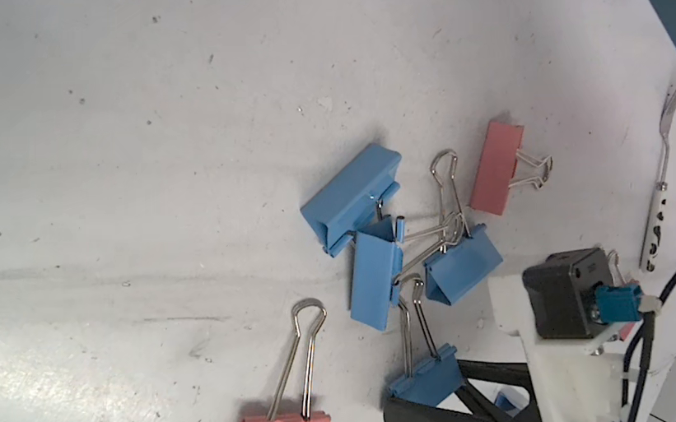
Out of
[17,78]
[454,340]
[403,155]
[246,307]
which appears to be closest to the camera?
[17,78]

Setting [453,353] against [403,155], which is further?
[453,353]

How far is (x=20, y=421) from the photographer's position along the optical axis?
0.647ft

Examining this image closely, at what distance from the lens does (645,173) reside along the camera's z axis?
19.90 inches

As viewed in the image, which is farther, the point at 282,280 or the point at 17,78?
the point at 282,280

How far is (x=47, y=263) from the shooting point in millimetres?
189

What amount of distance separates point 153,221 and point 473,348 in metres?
0.258

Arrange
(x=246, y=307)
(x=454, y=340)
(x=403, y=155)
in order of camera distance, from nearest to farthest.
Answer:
(x=246, y=307) → (x=403, y=155) → (x=454, y=340)

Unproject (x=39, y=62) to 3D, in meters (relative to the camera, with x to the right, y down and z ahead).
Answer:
(-0.094, -0.044, 0.173)

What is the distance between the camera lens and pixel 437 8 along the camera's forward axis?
0.926 ft

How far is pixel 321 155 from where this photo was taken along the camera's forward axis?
0.843ft

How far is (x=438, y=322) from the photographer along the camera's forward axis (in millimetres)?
356

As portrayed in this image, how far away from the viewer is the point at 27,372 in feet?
0.638

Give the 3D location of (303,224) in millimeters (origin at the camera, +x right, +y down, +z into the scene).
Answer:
(-16, 6, 261)

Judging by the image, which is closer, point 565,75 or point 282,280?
point 282,280

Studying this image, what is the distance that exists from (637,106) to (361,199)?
12.45 inches

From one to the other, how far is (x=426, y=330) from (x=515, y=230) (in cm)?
9.7

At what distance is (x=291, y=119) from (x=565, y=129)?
0.776 ft

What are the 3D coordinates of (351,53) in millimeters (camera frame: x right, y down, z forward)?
(7, -67, 254)

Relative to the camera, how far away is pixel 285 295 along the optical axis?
0.264m

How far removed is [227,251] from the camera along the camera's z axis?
236mm

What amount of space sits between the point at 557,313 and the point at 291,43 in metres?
0.150

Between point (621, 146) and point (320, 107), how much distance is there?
31.9cm
